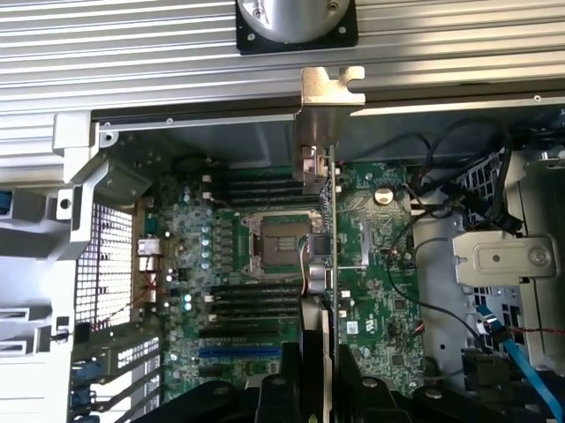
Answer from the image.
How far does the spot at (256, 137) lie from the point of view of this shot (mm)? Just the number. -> 308
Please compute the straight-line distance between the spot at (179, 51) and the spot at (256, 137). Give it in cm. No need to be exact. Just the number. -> 25
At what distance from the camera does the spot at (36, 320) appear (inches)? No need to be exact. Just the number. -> 16
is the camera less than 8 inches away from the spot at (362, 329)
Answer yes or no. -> no
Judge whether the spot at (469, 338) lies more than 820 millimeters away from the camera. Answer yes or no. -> no
